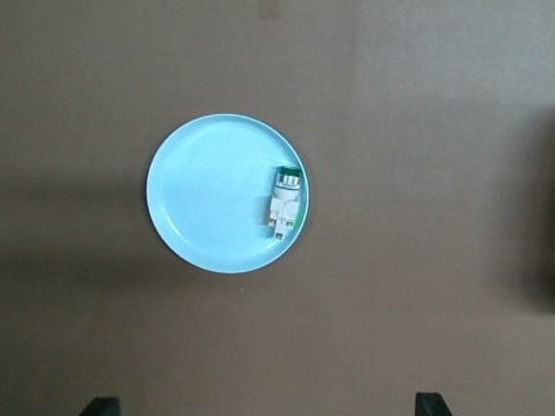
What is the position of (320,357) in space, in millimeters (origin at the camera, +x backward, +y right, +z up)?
(-625, 55, -190)

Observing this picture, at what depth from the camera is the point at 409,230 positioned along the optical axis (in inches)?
23.05

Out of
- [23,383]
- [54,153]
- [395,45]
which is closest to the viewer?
[395,45]

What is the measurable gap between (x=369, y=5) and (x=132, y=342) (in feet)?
1.605

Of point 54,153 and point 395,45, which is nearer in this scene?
point 395,45

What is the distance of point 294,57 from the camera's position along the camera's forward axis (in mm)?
552

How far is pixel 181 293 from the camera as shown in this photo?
61.6 centimetres

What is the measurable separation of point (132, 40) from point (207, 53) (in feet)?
0.272

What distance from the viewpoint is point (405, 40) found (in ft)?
1.779

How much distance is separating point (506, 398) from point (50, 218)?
2.016 feet

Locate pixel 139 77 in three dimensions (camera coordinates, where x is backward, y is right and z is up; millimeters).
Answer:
(-565, -154, 145)

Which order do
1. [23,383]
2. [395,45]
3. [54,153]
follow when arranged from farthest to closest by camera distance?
[23,383] → [54,153] → [395,45]

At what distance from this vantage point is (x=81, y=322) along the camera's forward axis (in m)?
0.630

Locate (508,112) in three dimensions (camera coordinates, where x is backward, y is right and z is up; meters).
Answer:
(-0.552, 0.261, 0.109)

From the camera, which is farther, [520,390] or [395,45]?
[520,390]

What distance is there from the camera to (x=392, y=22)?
1.769ft

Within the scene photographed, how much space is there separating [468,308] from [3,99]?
600 mm

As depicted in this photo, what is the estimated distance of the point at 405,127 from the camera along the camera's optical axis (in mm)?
562

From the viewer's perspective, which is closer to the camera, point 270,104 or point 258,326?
point 270,104

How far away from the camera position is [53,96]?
574 millimetres

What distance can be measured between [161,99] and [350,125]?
0.215 meters

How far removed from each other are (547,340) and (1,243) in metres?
0.685

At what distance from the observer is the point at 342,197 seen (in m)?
0.582
